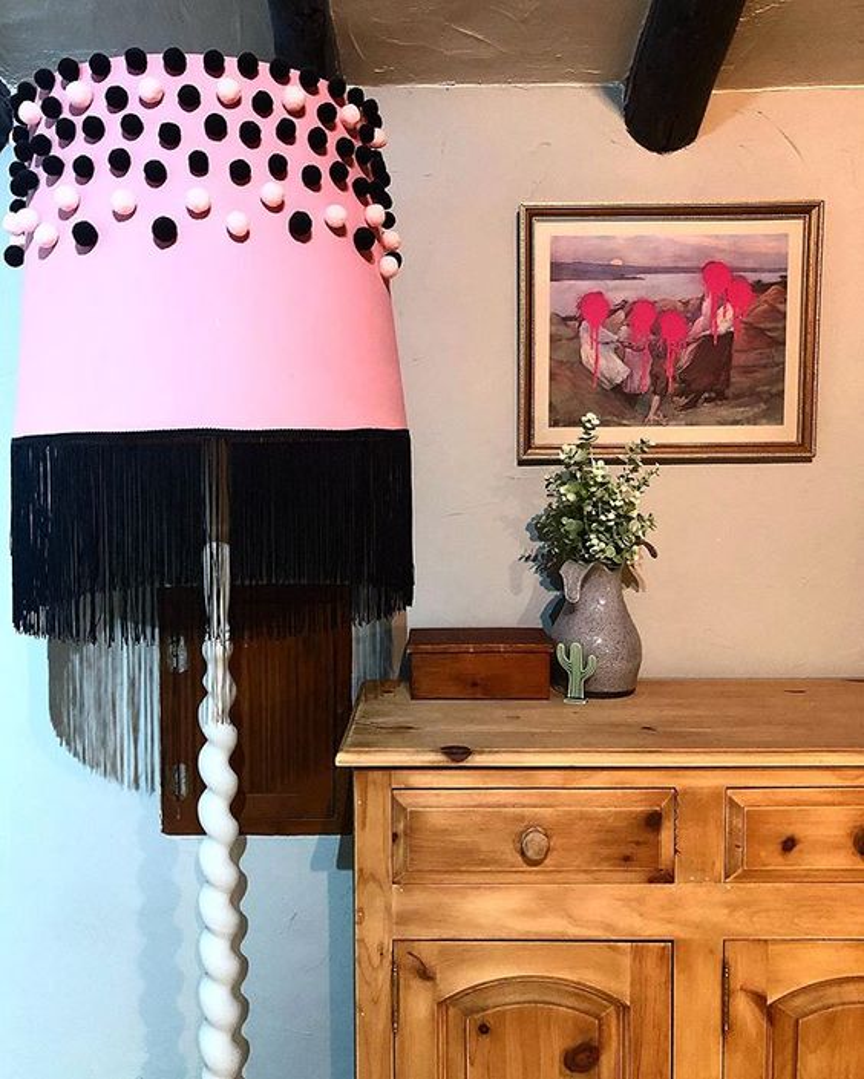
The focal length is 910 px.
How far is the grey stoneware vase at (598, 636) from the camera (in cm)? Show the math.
Edges: (574, 562), (612, 697)
Real span ≈ 22.3 cm
Span in pixels = √((612 − 574)² + (697 − 562)²) = 140 px
Distance from the camera = focal length × real span ÷ span in pixels = 910 × 22.3 ÷ 140 = 144.9 cm
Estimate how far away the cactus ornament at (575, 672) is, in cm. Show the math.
Edges: (575, 642), (575, 703)
Real span ≈ 9.4 cm
Span in pixels = 703 − 642 = 61 px
Distance from the camera = focal length × real span ÷ span in pixels = 910 × 9.4 ÷ 61 = 140.2 cm
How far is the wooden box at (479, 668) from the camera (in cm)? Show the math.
Edges: (407, 664), (551, 664)
Real span ≈ 22.1 cm
Span in pixels = 551 − 407 = 144 px
Distance from the camera = focal length × real span ÷ span in pixels = 910 × 22.1 ÷ 144 = 139.7 cm
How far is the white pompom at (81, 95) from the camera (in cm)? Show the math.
Edges: (79, 80), (79, 114)
Real span ≈ 3.7 cm
Span in pixels = 114 − 80 = 34 px
Distance from the camera = focal length × real span ÷ span in pixels = 910 × 3.7 ÷ 34 = 99.0 cm
